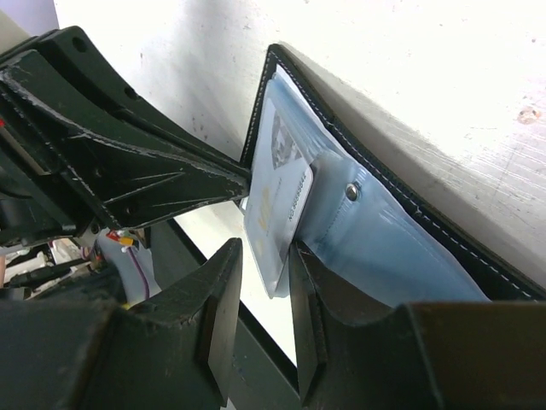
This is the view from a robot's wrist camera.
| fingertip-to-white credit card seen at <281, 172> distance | 33 millimeters |
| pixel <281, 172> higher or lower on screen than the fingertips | higher |
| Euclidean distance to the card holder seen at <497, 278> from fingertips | 87 millimeters |
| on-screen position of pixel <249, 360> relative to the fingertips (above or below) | below |
